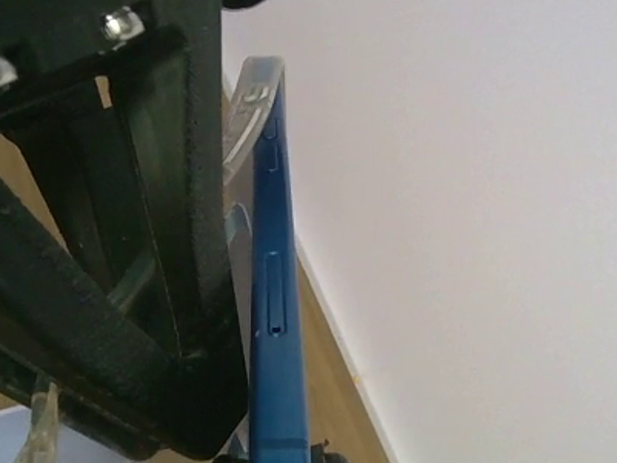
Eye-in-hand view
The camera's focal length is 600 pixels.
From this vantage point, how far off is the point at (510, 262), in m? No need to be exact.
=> In camera coordinates, the point at (510, 262) has a depth of 0.47 m.
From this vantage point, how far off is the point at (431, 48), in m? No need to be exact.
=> In camera coordinates, the point at (431, 48) has a depth of 0.51 m.
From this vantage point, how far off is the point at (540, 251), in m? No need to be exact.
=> In camera coordinates, the point at (540, 251) has a depth of 0.46 m.
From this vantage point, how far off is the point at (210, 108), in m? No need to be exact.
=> In camera coordinates, the point at (210, 108) has a depth of 0.09 m.
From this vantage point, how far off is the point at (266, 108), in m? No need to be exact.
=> In camera coordinates, the point at (266, 108) has a depth of 0.14 m.
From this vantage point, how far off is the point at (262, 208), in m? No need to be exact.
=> In camera coordinates, the point at (262, 208) has a depth of 0.12 m.
